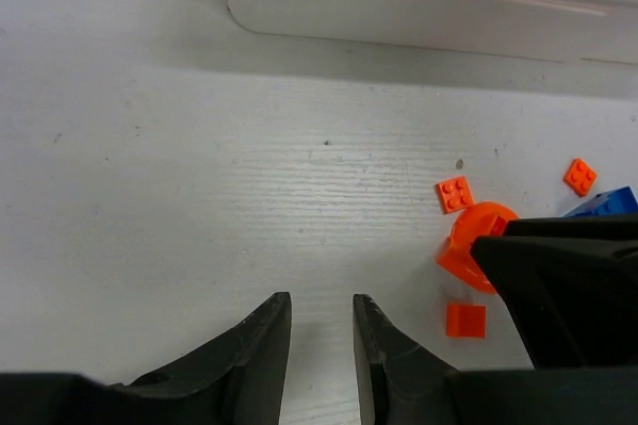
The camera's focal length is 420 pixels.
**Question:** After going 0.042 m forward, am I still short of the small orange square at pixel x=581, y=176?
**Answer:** Yes.

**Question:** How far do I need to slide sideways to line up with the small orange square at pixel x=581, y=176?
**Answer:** Roughly 0.140 m to the right.

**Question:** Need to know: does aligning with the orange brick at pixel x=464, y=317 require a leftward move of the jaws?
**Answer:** No.

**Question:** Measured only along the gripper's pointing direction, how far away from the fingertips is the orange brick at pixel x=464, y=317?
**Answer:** About 0.022 m.

